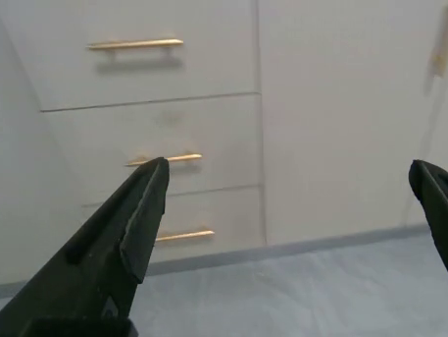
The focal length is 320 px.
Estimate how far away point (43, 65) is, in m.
0.533
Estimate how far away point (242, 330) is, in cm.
82.8
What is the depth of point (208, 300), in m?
0.882
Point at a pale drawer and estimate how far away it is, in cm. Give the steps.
Pixel: (80, 78)
Opposite edges: (18, 55), (254, 55)
Size in the image = 254 - 18 = 236 px
Actual size ~ 39.3 cm
Distance = focal length * actual size / size in the image = 320 * 39.3 / 236 = 53.3 cm
